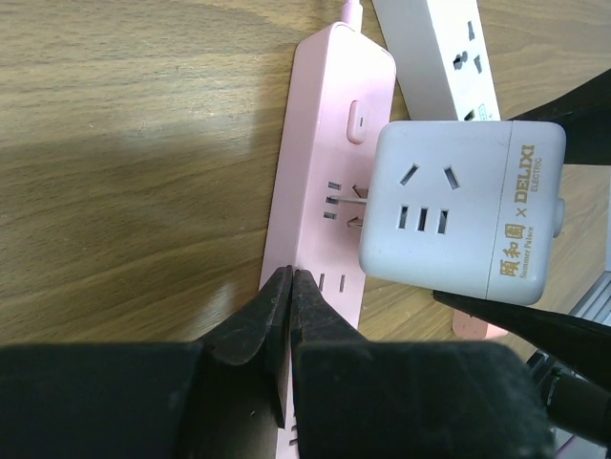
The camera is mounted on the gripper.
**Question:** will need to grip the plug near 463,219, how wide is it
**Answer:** 2.3 in.

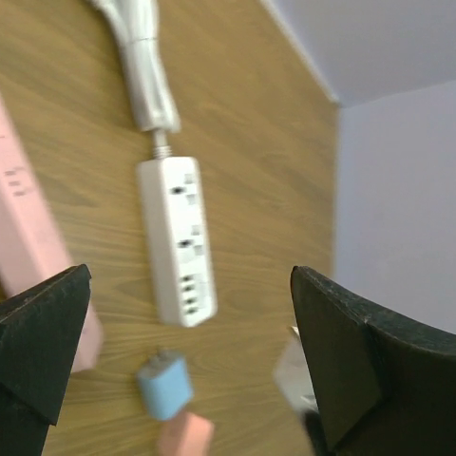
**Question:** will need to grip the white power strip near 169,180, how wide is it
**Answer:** 2.3 in.

